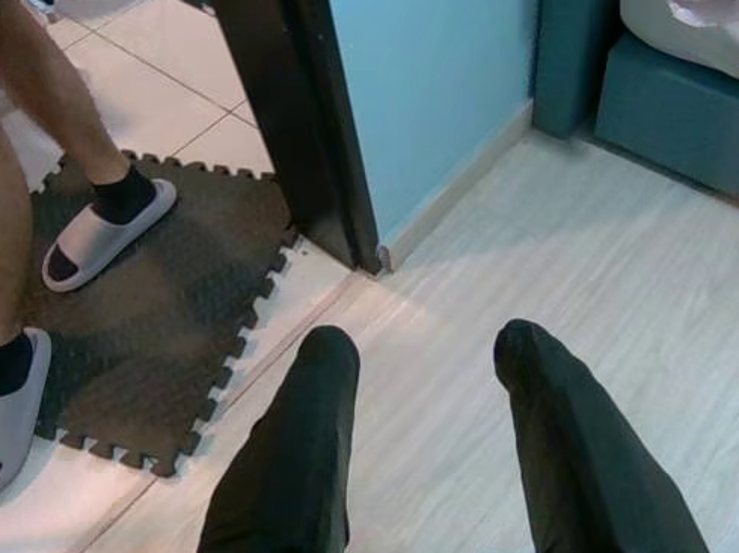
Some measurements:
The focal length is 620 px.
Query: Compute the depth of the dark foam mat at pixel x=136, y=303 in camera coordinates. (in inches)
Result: 38.6
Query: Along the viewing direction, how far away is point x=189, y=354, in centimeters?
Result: 92.2
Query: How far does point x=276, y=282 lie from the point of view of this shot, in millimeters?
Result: 987
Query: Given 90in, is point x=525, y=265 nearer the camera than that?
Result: yes
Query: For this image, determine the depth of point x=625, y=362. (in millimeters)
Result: 850
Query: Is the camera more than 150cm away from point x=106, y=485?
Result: no
